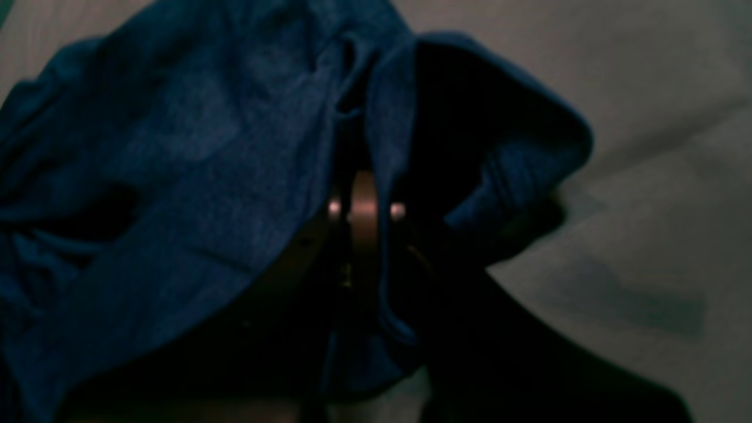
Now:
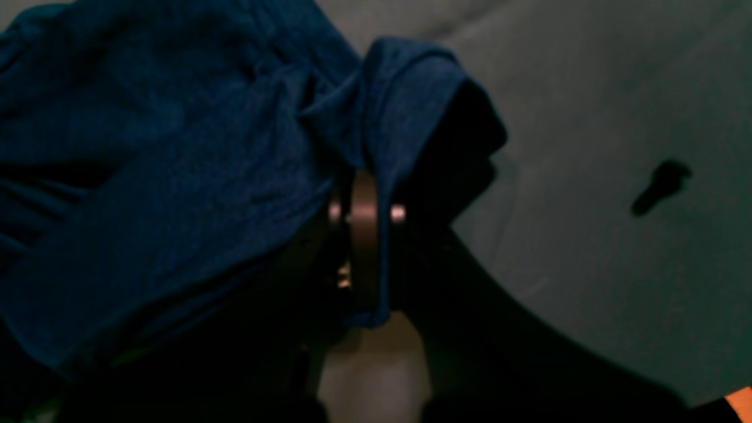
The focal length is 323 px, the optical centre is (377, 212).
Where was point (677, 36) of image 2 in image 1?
out of view
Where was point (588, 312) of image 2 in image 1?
out of view
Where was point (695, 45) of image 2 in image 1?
out of view
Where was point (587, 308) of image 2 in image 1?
out of view
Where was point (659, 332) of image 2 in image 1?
out of view
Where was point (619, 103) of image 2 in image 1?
out of view
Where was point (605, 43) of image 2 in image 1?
out of view
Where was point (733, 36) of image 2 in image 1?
out of view
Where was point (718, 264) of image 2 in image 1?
out of view
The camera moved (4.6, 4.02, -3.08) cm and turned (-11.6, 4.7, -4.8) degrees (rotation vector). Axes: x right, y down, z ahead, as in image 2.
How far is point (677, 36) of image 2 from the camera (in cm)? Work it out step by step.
Match in image 1: out of view, so can't triangulate
Depth ~ 10.1 cm
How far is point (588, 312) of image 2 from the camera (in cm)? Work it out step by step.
Match in image 1: out of view, so can't triangulate
Depth ~ 12.1 cm
